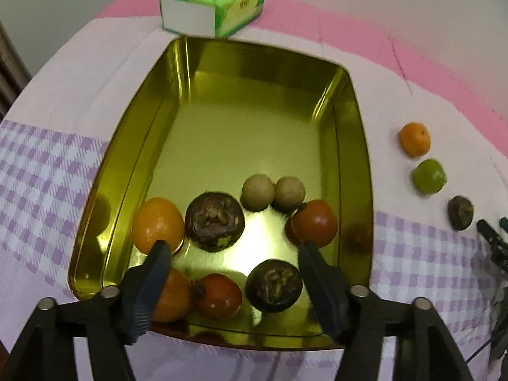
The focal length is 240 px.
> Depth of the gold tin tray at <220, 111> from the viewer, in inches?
~8.5 inches
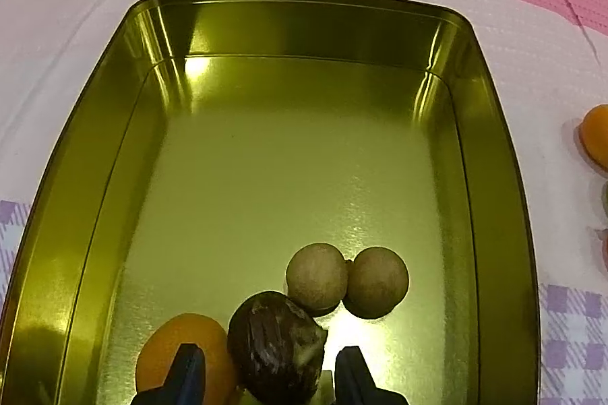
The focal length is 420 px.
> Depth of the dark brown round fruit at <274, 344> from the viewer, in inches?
~5.1 inches
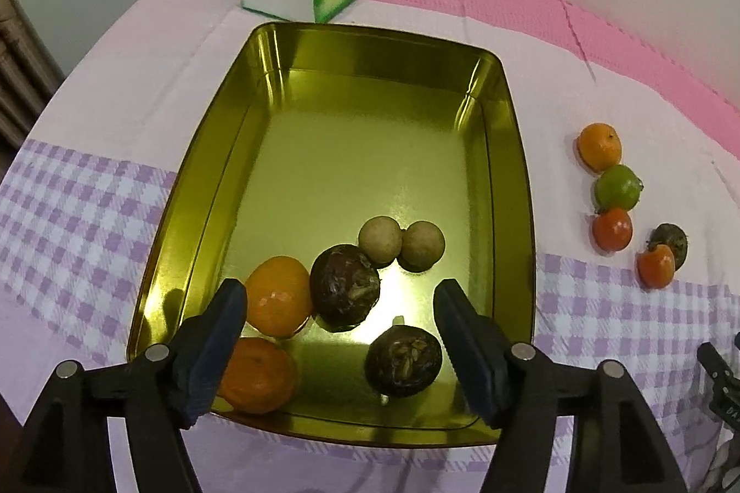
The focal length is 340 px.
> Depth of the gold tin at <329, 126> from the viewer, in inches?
~9.1 inches
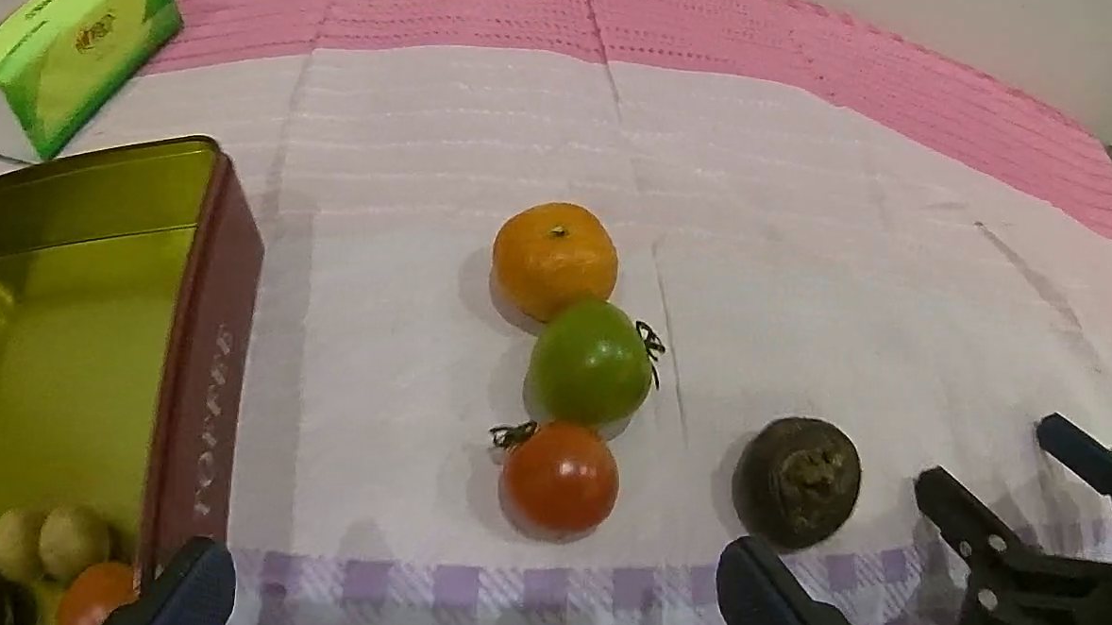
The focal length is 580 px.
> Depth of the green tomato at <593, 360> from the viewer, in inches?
~6.2 inches
